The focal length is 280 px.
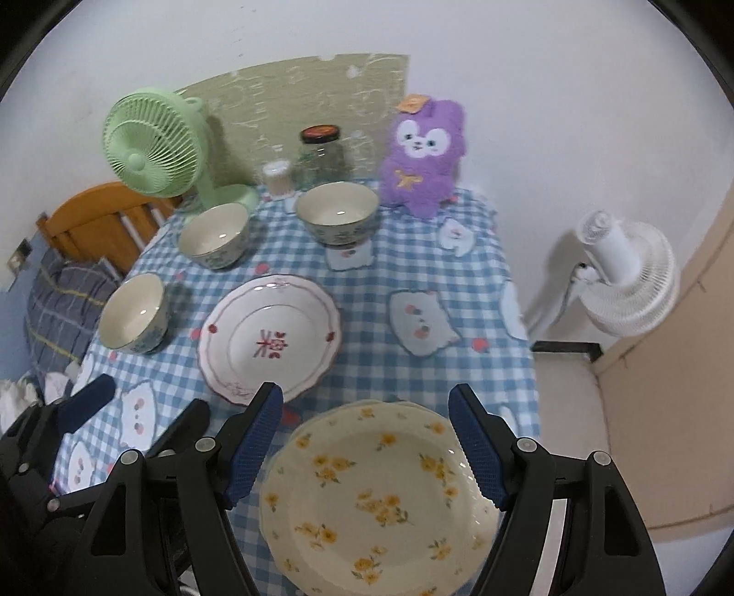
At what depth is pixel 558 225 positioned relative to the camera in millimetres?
569

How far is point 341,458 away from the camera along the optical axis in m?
0.239

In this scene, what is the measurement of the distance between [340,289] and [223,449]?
1.068ft

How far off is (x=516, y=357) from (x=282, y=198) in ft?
1.640

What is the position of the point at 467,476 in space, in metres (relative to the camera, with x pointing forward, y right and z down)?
(0.217, 0.094, 0.148)

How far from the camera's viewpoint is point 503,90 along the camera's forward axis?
13.57 inches

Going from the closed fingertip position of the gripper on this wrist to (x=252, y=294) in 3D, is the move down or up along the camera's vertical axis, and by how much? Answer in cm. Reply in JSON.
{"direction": "up", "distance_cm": 6.3}

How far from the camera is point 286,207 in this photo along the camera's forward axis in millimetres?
504

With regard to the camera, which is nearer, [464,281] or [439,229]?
[464,281]

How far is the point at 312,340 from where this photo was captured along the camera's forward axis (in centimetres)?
33.0

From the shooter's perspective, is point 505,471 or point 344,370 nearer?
point 505,471

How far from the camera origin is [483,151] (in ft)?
1.515

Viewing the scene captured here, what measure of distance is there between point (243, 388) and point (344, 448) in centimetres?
12.9

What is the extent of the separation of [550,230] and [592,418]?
0.925 meters

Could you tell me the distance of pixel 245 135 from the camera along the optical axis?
46.5 cm

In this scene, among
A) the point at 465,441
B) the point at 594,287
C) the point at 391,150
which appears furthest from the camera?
the point at 594,287

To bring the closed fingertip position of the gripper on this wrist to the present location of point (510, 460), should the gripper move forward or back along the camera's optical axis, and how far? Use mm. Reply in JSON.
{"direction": "back", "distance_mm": 62}

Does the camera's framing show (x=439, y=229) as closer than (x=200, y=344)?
No

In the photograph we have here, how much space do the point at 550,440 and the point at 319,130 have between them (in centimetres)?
126.0

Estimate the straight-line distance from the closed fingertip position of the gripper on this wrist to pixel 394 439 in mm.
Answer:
137

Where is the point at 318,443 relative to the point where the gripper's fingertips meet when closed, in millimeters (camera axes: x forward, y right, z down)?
(103, -43, 79)

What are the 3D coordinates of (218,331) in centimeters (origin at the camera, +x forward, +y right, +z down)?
(32.1, -18.4, 2.1)

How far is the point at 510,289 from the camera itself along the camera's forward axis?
374 mm

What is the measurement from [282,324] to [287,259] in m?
0.124

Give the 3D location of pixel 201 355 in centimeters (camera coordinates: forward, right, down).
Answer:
(29.1, -19.3, 4.7)

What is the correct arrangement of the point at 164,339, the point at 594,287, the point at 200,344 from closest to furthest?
the point at 200,344
the point at 164,339
the point at 594,287

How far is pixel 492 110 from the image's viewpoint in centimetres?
38.5
